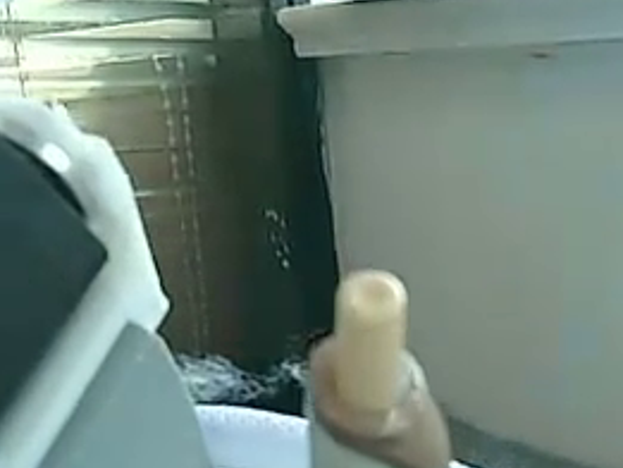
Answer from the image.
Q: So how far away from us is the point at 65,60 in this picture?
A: 72.0cm
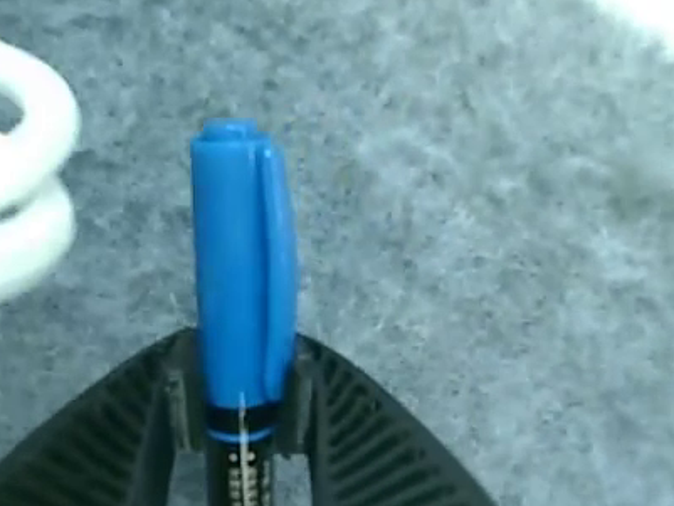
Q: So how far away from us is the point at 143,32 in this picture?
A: 13.4cm
